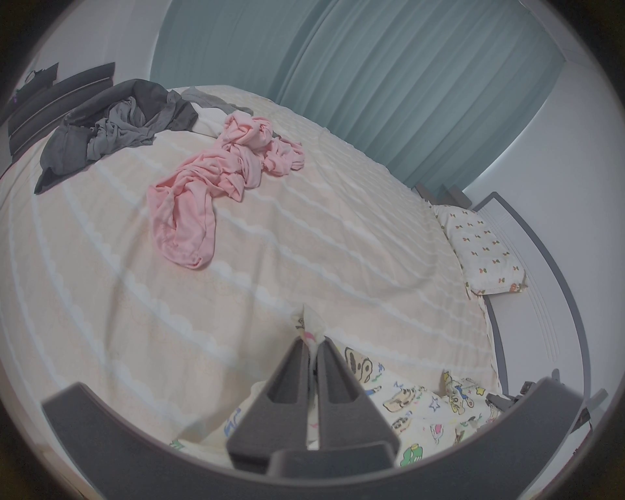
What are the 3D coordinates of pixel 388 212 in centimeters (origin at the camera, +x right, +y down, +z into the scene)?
(26.0, -12.7, 53.4)

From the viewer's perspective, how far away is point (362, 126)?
1.027m

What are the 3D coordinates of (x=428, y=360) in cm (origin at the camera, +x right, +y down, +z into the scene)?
(22.6, 21.2, 24.7)

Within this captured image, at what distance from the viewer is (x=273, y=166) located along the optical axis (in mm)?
328

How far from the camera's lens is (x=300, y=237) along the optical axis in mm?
271

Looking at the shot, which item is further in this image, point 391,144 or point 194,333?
point 391,144

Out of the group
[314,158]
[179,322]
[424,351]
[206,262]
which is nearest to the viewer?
[179,322]

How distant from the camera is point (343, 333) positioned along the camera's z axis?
0.207 m

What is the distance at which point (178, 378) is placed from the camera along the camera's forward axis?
104 mm

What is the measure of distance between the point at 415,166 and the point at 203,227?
1.486 meters

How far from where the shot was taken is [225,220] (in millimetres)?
225

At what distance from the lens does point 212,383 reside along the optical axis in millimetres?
116

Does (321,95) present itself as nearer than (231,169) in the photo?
No

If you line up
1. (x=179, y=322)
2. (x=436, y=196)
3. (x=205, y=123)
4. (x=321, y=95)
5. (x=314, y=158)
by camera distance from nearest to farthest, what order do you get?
(x=179, y=322)
(x=205, y=123)
(x=314, y=158)
(x=321, y=95)
(x=436, y=196)

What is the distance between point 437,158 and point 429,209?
586mm

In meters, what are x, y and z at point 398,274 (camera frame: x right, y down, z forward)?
(0.189, 0.054, 0.341)

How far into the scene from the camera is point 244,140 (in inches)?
10.00

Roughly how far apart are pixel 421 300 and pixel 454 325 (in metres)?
0.175

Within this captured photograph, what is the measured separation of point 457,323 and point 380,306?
0.345m

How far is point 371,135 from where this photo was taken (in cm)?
105.5

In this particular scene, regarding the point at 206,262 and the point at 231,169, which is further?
the point at 231,169

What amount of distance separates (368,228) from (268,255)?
248 mm

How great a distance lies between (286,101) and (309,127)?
59.0 centimetres
